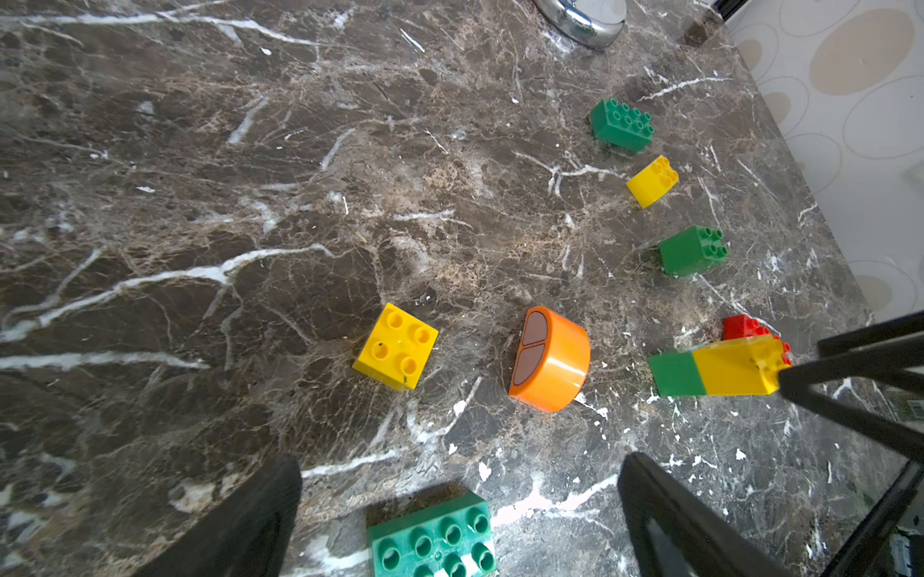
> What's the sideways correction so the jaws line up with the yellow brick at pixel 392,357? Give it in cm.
Left: 3.2 cm.
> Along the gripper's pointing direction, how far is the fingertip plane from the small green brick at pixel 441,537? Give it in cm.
3.2 cm.
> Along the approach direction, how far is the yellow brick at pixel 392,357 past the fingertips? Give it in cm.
6.7 cm.
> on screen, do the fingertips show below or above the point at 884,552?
Above.
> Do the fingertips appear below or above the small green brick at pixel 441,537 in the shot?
Above.
